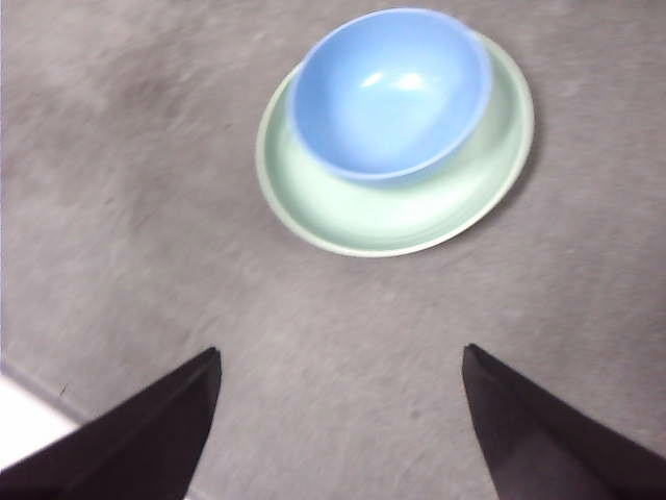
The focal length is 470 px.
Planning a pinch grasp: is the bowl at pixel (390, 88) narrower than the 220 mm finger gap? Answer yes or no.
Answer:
yes
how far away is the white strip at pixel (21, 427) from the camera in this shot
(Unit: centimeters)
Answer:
roughly 35.5 cm
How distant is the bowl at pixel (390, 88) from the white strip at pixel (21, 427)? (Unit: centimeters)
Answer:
roughly 39.2 cm
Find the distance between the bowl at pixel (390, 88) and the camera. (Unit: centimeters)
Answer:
roughly 39.0 cm
